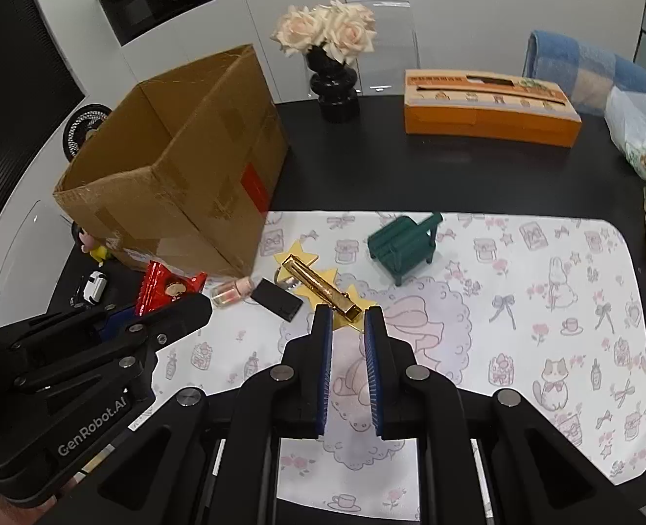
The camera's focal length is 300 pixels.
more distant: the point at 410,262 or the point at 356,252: The point at 356,252.
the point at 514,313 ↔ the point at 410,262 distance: 14.3 centimeters.
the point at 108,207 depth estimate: 28.7 centimeters.
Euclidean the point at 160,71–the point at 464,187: 164.1 centimeters.
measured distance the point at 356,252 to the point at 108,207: 31.9 centimeters.
